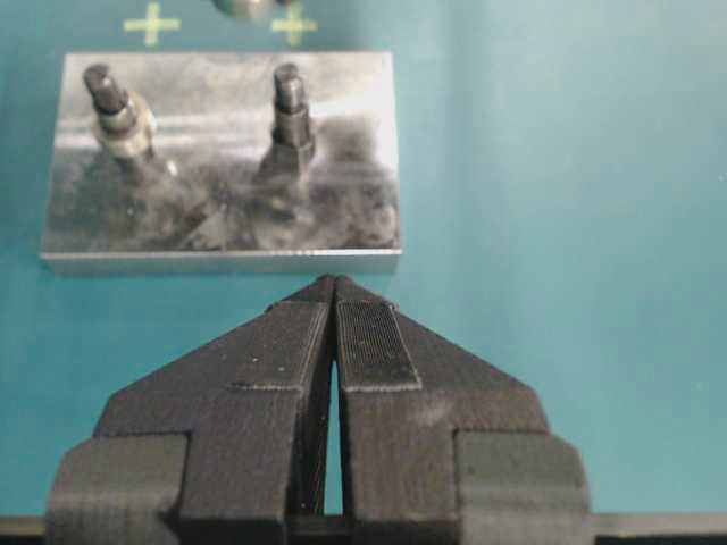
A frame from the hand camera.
Could you check if the plate seen at (227, 217) is closer to the camera than 8 inches? Answer yes or no.
=> No
